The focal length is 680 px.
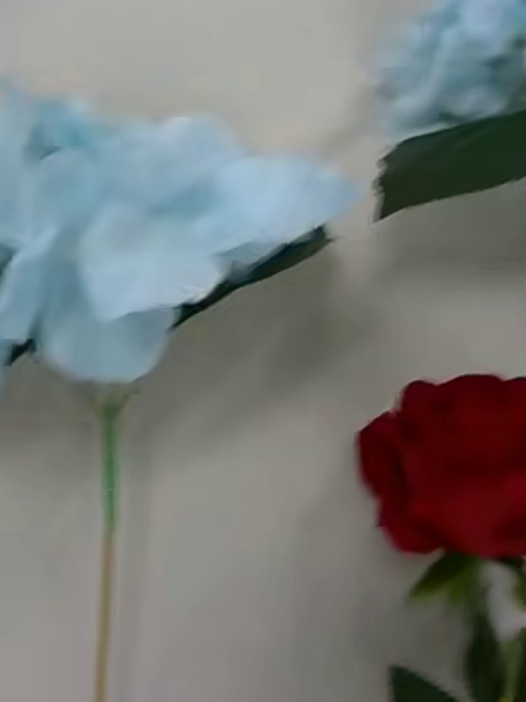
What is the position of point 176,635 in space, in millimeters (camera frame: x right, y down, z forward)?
(-33, 107, 257)

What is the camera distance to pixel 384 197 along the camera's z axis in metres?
0.26

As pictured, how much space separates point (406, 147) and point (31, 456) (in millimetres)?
196

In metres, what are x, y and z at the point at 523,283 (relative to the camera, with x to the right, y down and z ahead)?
(0.125, -0.033, 0.328)

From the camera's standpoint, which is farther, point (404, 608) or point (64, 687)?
point (404, 608)

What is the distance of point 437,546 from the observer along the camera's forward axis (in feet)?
0.81

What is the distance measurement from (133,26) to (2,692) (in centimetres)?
27.6

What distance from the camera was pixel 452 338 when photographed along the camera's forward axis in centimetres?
31.2

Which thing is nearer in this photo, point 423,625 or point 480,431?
point 480,431

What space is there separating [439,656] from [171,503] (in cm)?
12.7

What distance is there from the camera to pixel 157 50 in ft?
0.97

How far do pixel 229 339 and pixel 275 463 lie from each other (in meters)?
0.05

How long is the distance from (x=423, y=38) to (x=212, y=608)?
24.5cm

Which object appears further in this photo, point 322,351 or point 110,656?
point 322,351

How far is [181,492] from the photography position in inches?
10.49

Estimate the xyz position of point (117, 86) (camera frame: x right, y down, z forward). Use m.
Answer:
(-0.064, -0.117, 0.288)

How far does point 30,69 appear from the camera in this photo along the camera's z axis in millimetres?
278

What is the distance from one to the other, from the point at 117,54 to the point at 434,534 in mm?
238

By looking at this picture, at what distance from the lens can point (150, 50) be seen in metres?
0.29

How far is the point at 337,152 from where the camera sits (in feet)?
1.02

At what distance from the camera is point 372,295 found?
12.00 inches
